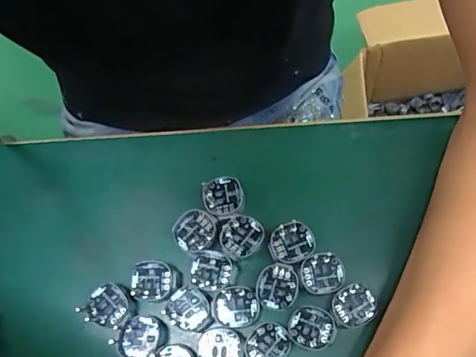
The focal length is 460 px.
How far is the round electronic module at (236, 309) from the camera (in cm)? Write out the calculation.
Opposite edges: (212, 307), (261, 307)
Real span ≈ 3.0 cm
Span in pixels = 261 − 212 = 49 px
Depth = focal length × real span / span in pixels = 460 × 3.0 / 49 = 28.2 cm
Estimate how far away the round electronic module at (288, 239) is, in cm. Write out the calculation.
Opposite edges: (268, 242), (316, 242)
Real span ≈ 3.0 cm
Span in pixels = 316 − 268 = 48 px
Depth = focal length × real span / span in pixels = 460 × 3.0 / 48 = 28.8 cm
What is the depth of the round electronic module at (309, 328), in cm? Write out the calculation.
Opposite edges: (288, 328), (336, 328)
Real span ≈ 2.9 cm
Span in pixels = 336 − 288 = 48 px
Depth = focal length × real span / span in pixels = 460 × 2.9 / 48 = 27.8 cm
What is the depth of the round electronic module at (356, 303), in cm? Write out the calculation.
Opposite edges: (330, 305), (377, 305)
Real span ≈ 2.8 cm
Span in pixels = 377 − 330 = 47 px
Depth = focal length × real span / span in pixels = 460 × 2.8 / 47 = 27.4 cm
